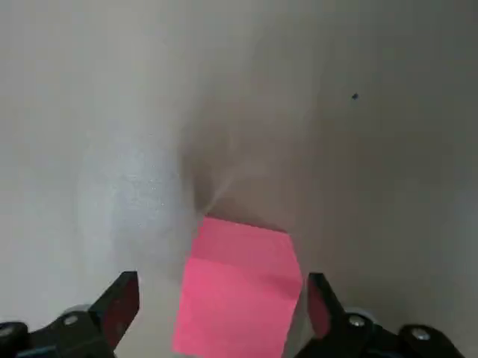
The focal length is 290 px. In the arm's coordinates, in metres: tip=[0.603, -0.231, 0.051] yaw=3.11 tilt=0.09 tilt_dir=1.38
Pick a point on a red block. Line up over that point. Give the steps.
Red block: at (240, 287)
Going straight down, the gripper lands at: (224, 276)
Error right in the picture ~ 0.009 m
Error up in the picture ~ 0.003 m
Picture right, in the arm's axes = (cos(yaw), sin(yaw)) = (cos(3.11), sin(3.11)) = (-1.000, 0.032)
Picture up, in the arm's axes = (-sin(yaw), cos(yaw)) = (-0.032, -1.000)
Move = error right * picture right + error up * picture up = 0.009 * (-1.000, 0.032) + 0.003 * (-0.032, -1.000) = (-0.009, -0.003) m
Target = tip + move = (0.603, -0.231) + (-0.009, -0.003) = (0.594, -0.234) m
Distance to move = sqrt((-0.009)**2 + (-0.003)**2) = 0.009 m
Lined up before moving (within 0.02 m)? 0.009 < 0.02, so yes
